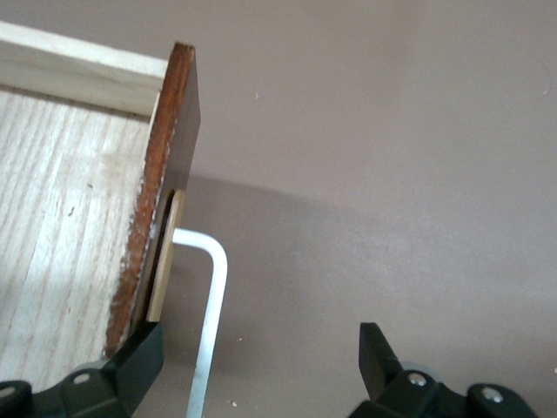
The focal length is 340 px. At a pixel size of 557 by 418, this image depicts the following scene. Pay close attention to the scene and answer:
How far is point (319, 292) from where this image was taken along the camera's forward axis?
31.2cm

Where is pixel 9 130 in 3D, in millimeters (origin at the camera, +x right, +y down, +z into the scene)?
(-156, -47, 192)

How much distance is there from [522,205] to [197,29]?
1.254 feet

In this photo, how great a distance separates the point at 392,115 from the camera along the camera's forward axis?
35.0cm

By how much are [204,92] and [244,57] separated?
0.187 ft

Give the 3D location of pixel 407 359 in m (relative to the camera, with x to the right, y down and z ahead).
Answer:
(0.117, 0.135, 0.310)

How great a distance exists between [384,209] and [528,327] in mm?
182

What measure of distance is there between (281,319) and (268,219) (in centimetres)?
9.2

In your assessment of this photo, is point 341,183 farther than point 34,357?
Yes

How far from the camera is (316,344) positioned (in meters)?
0.30

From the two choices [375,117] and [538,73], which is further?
[538,73]

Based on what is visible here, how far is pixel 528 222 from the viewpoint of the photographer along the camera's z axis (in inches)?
13.59

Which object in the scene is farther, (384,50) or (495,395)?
(384,50)

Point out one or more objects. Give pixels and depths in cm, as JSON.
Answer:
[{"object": "white bar handle", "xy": [209, 330], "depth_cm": 16.8}]

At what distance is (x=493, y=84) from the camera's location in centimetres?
36.9

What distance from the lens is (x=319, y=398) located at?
0.30 metres

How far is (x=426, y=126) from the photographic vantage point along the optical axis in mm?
352

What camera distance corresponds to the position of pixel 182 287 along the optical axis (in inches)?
11.84
